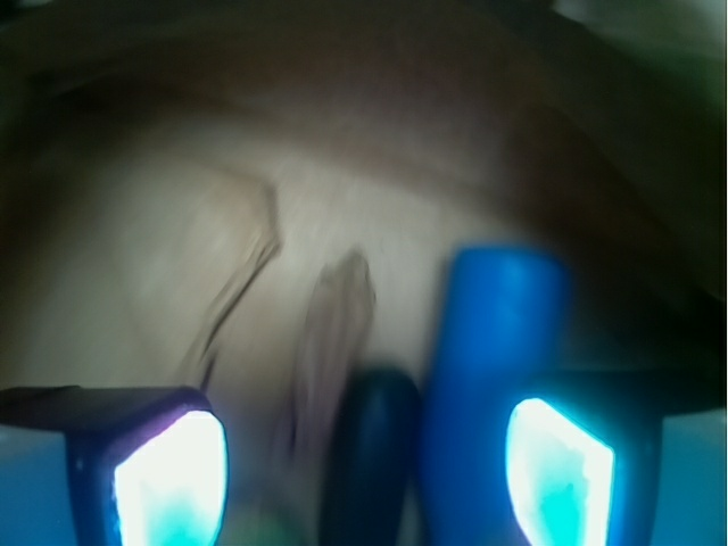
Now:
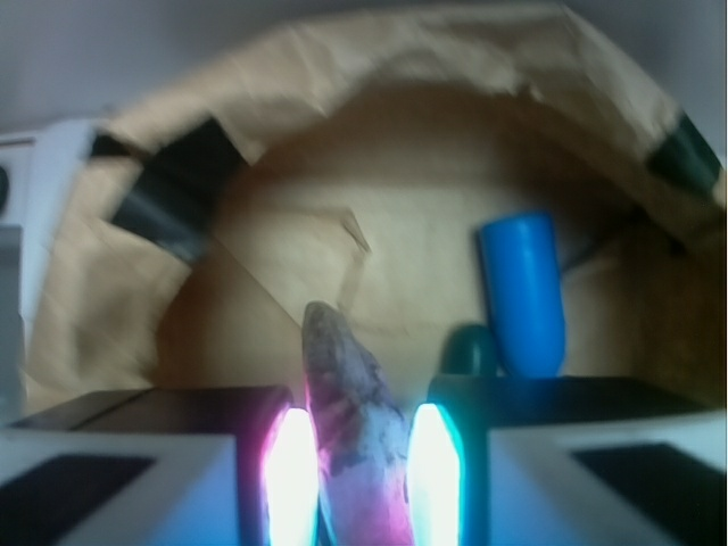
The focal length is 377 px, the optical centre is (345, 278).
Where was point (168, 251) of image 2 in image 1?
moved
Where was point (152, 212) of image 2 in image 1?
moved
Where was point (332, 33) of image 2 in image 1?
out of view
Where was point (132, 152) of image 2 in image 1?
moved
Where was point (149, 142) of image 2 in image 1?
moved
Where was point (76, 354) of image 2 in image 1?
out of view
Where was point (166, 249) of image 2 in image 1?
moved
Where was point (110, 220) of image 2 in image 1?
out of view
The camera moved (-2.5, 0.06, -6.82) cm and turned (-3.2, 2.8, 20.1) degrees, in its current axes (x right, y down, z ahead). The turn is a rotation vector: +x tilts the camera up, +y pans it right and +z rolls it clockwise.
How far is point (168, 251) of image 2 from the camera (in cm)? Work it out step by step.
Same point in image 1: it moved, so can't triangulate
Depth by eye ≈ 10.2 cm
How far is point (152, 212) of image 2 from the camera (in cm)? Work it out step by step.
Same point in image 1: it moved, so can't triangulate
Depth by eye ≈ 9.6 cm
